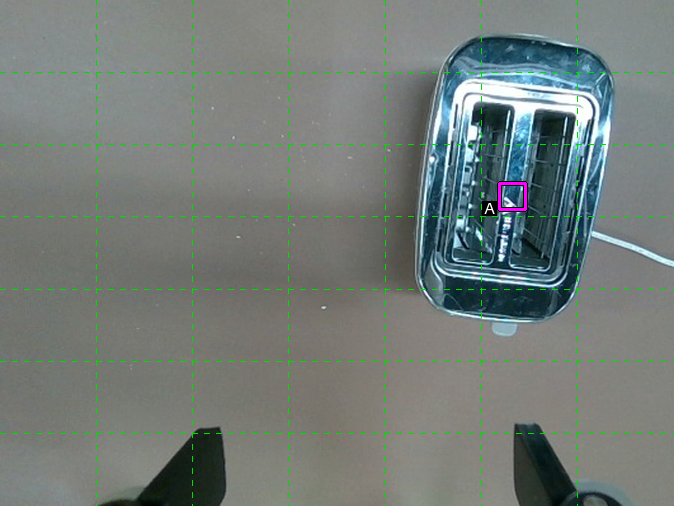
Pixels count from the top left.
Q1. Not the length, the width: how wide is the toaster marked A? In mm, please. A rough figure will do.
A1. I'd estimate 155 millimeters.

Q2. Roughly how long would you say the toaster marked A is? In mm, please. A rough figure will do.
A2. Approximately 246 millimeters.

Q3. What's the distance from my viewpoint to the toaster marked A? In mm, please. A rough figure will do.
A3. I'd estimate 427 millimeters.

